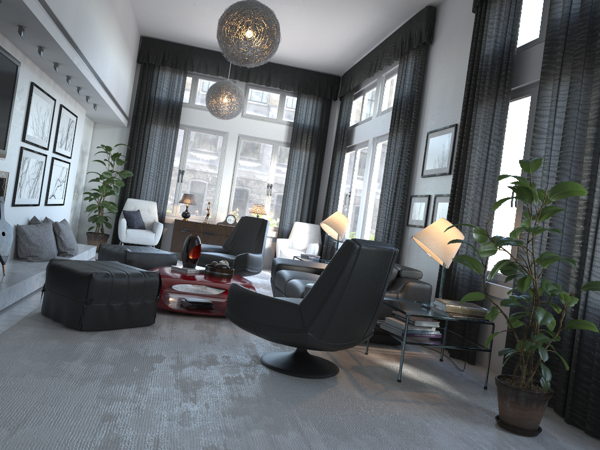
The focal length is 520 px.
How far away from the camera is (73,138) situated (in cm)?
624

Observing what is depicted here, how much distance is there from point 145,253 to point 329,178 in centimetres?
409

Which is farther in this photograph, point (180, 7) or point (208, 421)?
point (180, 7)

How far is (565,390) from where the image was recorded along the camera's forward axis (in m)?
2.85

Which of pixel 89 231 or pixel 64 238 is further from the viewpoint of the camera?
pixel 89 231

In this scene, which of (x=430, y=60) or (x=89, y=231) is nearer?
(x=430, y=60)

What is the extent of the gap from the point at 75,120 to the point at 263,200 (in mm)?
3224

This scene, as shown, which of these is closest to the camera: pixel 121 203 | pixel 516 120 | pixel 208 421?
pixel 208 421

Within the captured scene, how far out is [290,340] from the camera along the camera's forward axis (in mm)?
2761

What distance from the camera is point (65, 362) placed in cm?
260

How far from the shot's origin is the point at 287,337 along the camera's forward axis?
9.04ft

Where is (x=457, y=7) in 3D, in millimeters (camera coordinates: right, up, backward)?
(1531, 1910, -5051)

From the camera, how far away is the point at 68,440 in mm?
1797

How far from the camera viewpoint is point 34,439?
177 cm

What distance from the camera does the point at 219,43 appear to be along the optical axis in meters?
4.08

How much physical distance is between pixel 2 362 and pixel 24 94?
269 cm

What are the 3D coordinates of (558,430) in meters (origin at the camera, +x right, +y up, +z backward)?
(1.31, -1.15, -2.62)

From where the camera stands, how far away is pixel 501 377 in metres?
2.68

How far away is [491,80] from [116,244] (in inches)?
234

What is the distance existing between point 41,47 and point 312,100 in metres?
5.09

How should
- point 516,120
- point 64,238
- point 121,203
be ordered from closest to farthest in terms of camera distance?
point 516,120 < point 64,238 < point 121,203

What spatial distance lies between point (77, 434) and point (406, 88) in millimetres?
4865

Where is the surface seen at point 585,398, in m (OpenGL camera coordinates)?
(1.48, -1.00, -2.69)
